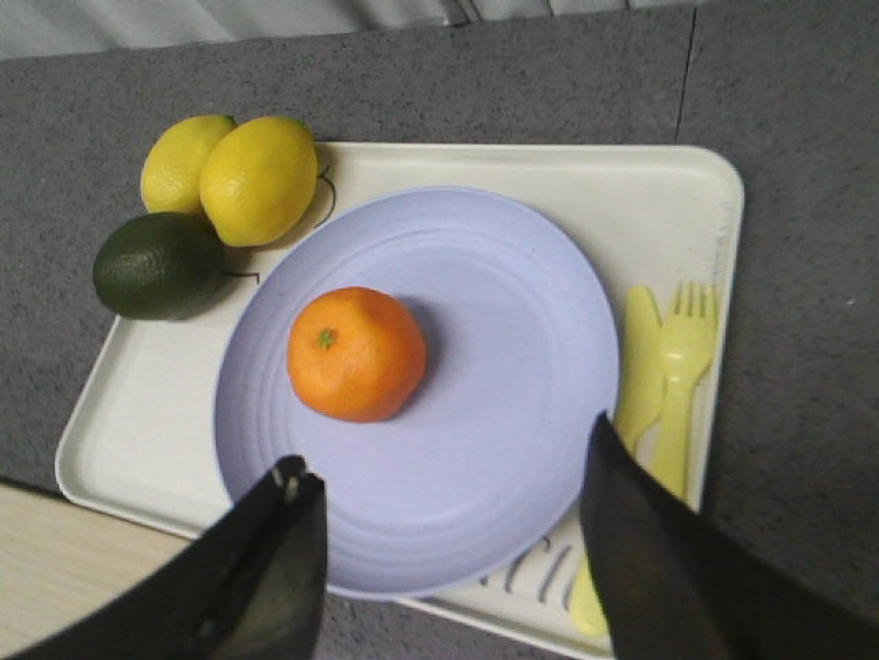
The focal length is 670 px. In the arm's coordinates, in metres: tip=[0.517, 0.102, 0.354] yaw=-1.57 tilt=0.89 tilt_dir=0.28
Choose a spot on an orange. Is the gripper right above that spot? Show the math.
Orange: at (355, 347)
Where the gripper would land: (617, 605)
Offset right in the image ~ -0.098 m
Offset up in the image ~ 0.111 m
Image right, in the arm's axes = (cos(yaw), sin(yaw)) = (cos(-1.57), sin(-1.57)) = (0.001, -1.000)
Image up, in the arm's axes = (-sin(yaw), cos(yaw)) = (1.000, 0.001)
Move = offset right * image right + offset up * image up = -0.098 * (0.001, -1.000) + 0.111 * (1.000, 0.001) = (0.111, 0.098) m
New position = tip + move = (0.517, 0.102) + (0.111, 0.098) = (0.628, 0.200) m
Distance to move = sqrt(0.111**2 + 0.098**2) = 0.148 m
Lined up (within 0.02 m)? 0.148 >= 0.02, so no
